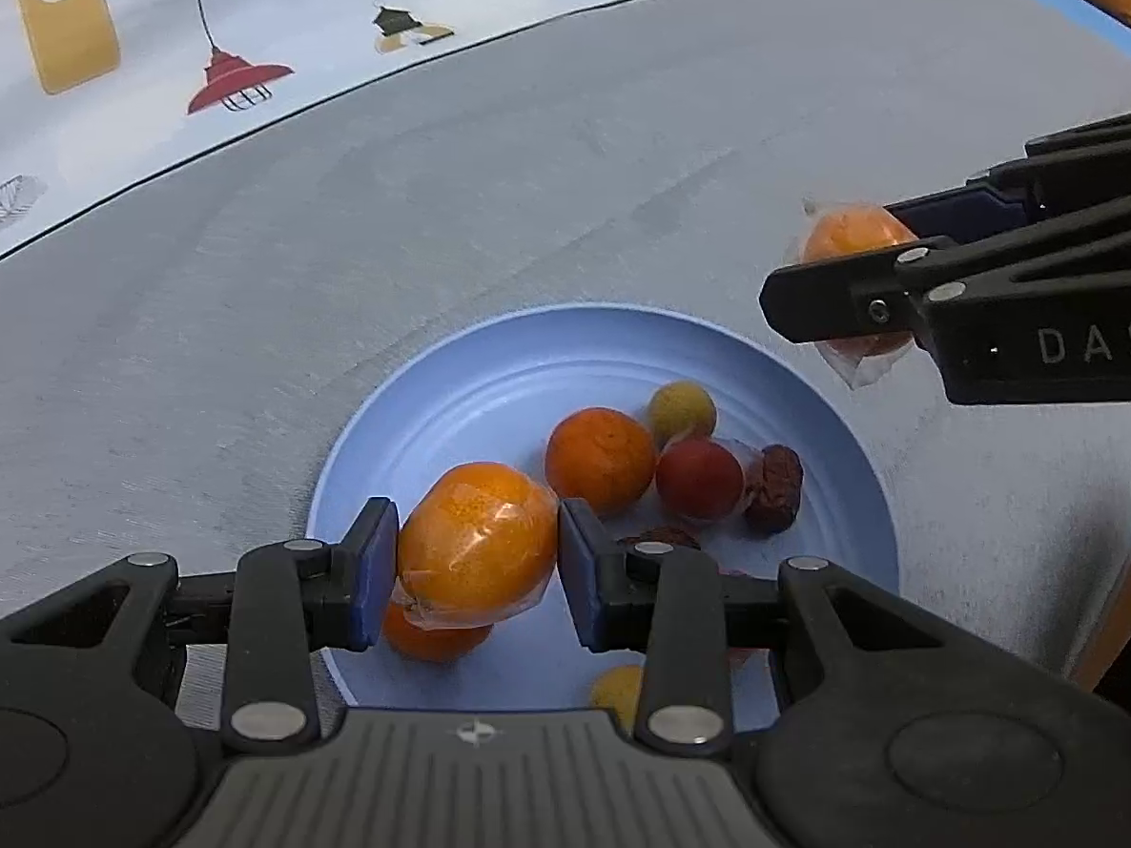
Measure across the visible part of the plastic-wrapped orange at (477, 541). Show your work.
Real size ≈ 3.6 cm
Opposite edges: (477, 463), (477, 628)
Size in the image = 628 − 463 = 165 px
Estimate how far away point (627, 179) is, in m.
0.378
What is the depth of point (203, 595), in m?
0.092
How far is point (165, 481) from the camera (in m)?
0.258
